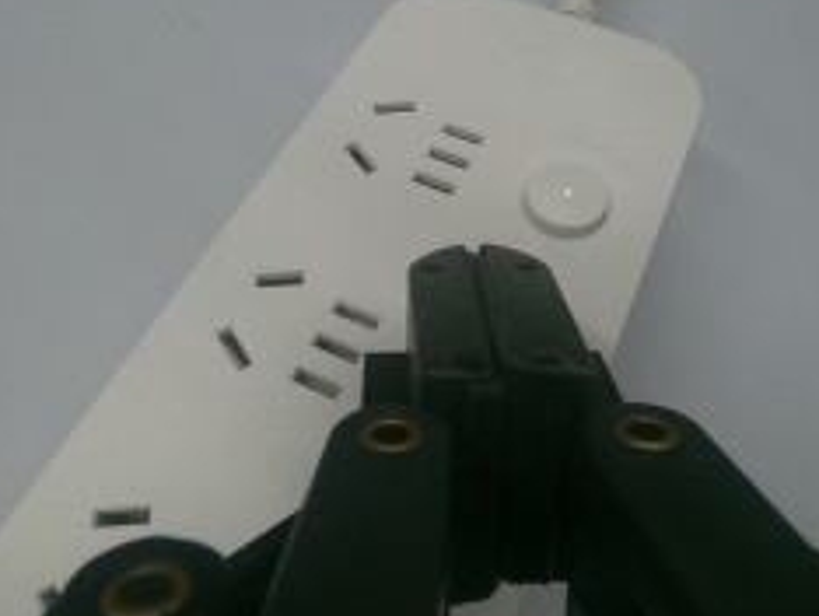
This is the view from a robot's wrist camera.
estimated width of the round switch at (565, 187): 1.4 centimeters
